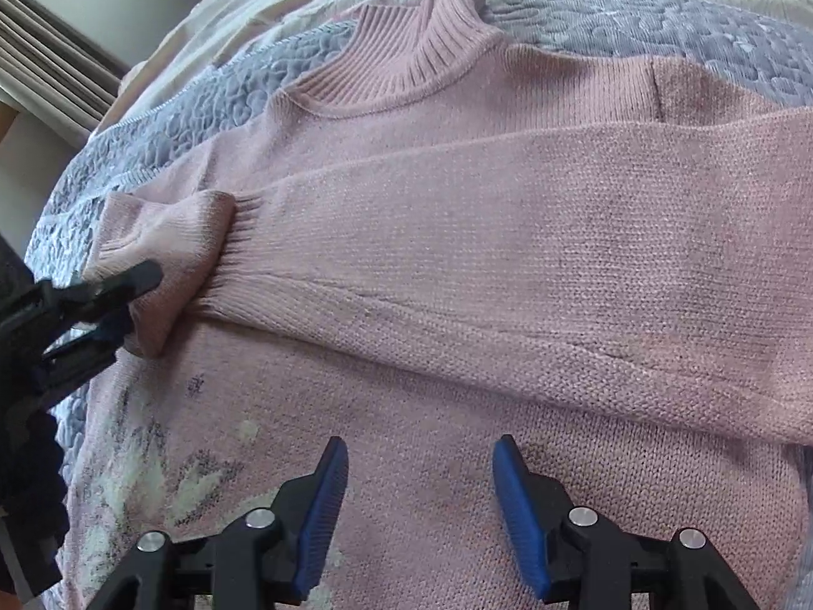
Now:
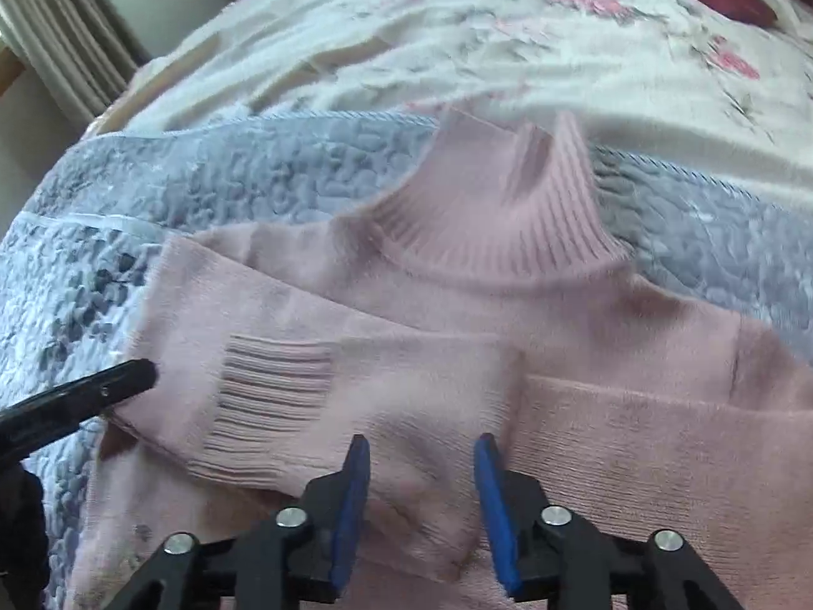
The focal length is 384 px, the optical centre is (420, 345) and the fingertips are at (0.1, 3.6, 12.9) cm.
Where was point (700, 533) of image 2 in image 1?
[665, 252]
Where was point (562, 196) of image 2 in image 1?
[442, 17]
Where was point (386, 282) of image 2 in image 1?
[313, 130]
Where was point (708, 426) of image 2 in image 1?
[632, 141]
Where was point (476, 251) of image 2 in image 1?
[385, 84]
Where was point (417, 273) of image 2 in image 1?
[337, 116]
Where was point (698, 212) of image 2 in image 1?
[604, 11]
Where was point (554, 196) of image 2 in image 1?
[437, 20]
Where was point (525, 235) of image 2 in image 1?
[419, 55]
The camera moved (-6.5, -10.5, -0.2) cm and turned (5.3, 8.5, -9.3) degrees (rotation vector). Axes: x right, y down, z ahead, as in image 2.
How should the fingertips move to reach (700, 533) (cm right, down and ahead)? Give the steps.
Same point in image 1: (665, 252)
Lens distortion: too large to triangulate
Depth by eye ≈ 13.7 cm
Right of the camera ≈ 14.1 cm
Down from the camera ≈ 9.5 cm
Offset = (right, down, depth) - fingertips = (14.1, 9.5, 13.7) - (0.1, 3.6, 12.9) = (14.0, 5.9, 0.8) cm
Would the fingertips close on that exact spot? no
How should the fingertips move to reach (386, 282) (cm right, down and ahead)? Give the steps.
Same point in image 1: (313, 130)
Lens distortion: too large to triangulate
Depth by eye ≈ 23.8 cm
Right of the camera = (x - centre x) * depth / focal length = (386 - 420) * 23.8 / 384 = -2.1 cm
Down from the camera = (y - centre y) * depth / focal length = (282 - 345) * 23.8 / 384 = -3.9 cm
Offset = (right, down, depth) - fingertips = (-2.1, -3.9, 23.8) - (0.1, 3.6, 12.9) = (-2.2, -7.5, 10.9) cm
Would the fingertips close on that exact spot? no
